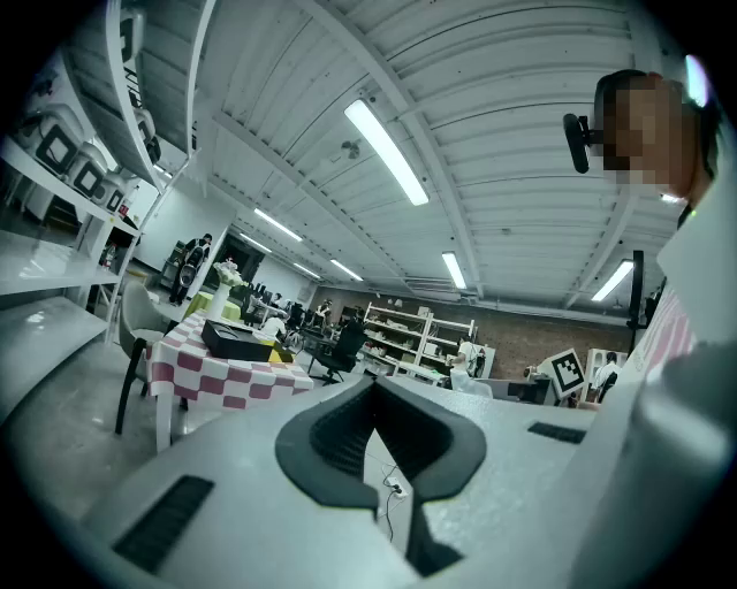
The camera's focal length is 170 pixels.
Query: Which object has the greater depth, the spot at (279,159) or the spot at (228,219)?
Result: spot at (228,219)
Query: Which object has the greater depth, the spot at (515,280) or the spot at (276,328)?
Result: spot at (276,328)
Query: Which object has the greater depth, the spot at (491,205) or the spot at (218,298)?
Result: spot at (491,205)
